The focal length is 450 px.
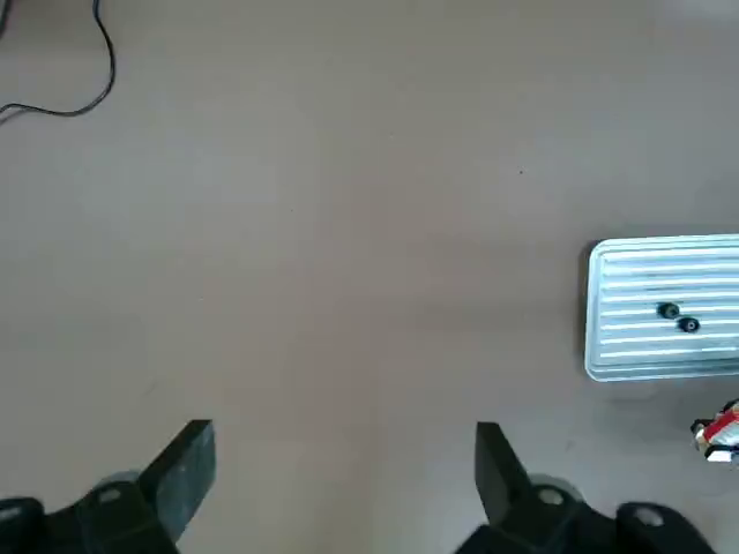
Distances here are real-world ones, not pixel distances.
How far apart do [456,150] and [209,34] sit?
33.7cm

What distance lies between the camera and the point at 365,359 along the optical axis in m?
0.615

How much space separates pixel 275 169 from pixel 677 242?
541mm

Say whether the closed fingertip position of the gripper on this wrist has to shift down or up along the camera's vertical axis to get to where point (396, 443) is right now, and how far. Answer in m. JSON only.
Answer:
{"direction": "down", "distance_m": 0.178}

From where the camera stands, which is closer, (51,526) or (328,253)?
(51,526)

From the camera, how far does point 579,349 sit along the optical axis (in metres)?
0.624

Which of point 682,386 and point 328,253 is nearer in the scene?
point 328,253

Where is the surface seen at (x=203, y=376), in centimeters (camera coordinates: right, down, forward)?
(-23.0, 12.8, 61.2)

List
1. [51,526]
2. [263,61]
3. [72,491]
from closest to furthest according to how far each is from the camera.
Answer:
[51,526]
[263,61]
[72,491]

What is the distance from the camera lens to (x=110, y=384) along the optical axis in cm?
61.0

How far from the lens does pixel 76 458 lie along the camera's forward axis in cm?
62.5

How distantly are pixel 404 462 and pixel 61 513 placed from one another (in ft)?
1.941

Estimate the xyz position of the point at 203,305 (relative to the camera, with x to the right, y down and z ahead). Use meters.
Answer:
(-0.223, 0.029, 0.596)

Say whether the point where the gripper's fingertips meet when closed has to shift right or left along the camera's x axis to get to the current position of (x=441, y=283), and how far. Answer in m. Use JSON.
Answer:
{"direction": "right", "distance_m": 0.102}

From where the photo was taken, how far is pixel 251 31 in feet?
1.786

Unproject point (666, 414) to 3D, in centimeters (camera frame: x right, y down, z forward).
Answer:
(42.9, 19.1, 64.4)

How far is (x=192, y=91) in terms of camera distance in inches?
21.77

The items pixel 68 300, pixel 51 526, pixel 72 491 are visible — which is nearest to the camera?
pixel 51 526

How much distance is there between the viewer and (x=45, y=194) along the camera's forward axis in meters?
0.567

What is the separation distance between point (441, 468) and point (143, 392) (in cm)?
43.2

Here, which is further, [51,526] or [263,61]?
[263,61]

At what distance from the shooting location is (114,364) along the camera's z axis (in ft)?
1.985

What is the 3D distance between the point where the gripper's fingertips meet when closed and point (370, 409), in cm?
48.8

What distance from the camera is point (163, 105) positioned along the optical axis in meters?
0.554

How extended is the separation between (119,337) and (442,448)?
473mm

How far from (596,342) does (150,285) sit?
0.608m

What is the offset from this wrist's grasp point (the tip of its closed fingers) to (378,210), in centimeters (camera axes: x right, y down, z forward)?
(1.7, -14.5, 42.7)
